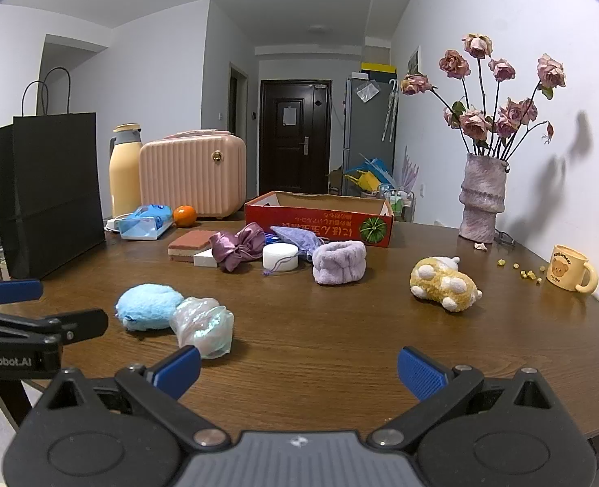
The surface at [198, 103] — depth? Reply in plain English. Depth: 2.73 m.
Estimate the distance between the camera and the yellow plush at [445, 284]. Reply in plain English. Its depth is about 0.38 m.
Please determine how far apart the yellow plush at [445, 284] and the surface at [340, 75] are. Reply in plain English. Roughly 4.99 m.
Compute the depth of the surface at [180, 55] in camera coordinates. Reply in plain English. Roughly 2.57 m from the viewpoint.
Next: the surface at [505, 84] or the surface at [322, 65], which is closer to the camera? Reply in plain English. The surface at [505, 84] is closer to the camera.
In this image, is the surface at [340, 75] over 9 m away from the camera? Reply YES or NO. NO.
